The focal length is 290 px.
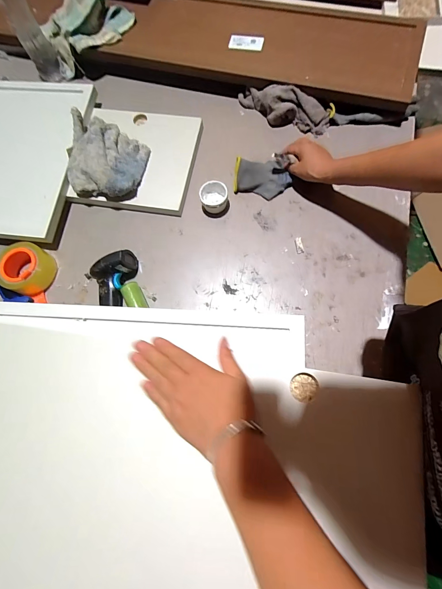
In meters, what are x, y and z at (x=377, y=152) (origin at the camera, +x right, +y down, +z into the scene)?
(0.253, -0.229, 0.463)

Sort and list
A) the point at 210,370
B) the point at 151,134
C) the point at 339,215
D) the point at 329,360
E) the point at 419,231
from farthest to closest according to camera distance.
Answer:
the point at 419,231 → the point at 151,134 → the point at 339,215 → the point at 329,360 → the point at 210,370

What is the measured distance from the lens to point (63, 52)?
0.69m

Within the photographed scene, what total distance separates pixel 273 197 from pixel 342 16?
439mm

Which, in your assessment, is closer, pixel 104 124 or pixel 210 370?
pixel 210 370

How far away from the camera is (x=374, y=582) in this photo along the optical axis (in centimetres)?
28.0

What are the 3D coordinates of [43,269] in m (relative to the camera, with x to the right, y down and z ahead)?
(-0.370, -0.053, 0.597)

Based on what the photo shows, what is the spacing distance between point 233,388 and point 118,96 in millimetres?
767

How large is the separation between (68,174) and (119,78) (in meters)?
0.32

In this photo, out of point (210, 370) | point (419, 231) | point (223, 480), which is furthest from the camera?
point (419, 231)

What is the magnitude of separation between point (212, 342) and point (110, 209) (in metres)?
0.41

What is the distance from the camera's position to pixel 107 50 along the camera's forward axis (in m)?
0.67

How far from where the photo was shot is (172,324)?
0.42 metres

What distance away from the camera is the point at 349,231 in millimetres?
589

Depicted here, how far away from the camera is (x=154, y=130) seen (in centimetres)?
66.1

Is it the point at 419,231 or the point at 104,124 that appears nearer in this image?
the point at 104,124

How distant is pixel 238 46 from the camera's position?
0.67 metres

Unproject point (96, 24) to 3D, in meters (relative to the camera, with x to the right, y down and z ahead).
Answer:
(-0.293, -0.637, 0.677)

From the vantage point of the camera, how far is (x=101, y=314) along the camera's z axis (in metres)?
0.43

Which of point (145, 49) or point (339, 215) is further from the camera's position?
point (145, 49)

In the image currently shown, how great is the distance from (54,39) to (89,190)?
0.41 metres

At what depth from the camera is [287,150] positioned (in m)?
0.59

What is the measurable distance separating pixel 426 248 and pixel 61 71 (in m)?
1.48
